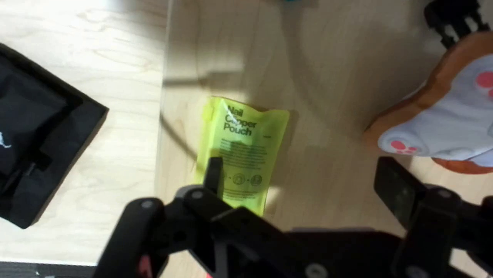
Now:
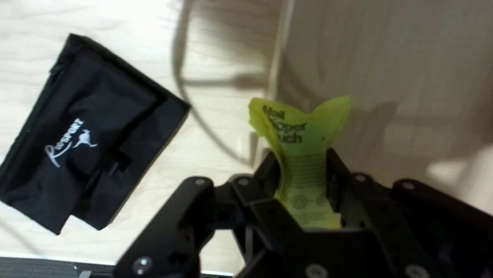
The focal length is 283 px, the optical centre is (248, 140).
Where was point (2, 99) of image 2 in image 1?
out of view
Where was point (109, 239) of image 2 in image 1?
[36, 238]
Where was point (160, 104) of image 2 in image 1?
[75, 107]
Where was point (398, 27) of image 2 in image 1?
[264, 44]
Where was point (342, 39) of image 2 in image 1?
[216, 52]
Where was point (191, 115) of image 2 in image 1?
[109, 117]
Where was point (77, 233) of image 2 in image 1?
[2, 232]
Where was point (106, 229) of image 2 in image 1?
[32, 228]
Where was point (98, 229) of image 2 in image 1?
[23, 228]
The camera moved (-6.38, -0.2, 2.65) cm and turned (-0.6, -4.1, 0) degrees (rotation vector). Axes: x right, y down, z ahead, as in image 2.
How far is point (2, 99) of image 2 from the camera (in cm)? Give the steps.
Same point in image 1: out of view, so can't triangulate
Depth ≈ 24.4 cm
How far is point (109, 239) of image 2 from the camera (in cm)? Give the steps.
Same point in image 1: (36, 238)
Lens distortion: small
Corrected for the turn = (36, 238) rotated by (0.6, 4.1, 0) degrees = (67, 230)
Shift in x = 67 - 109 = -42 px
Pixels from centre = 67 - 248 = -181 px
Depth = (focal length × move right - pixels from centre × move ahead) / shift = (283 × (-6.38) - (-181) × 2.65) / (-42) = (-1805.54 - (-479.65)) / (-42) = -1325.89 / (-42) = 31.6 cm
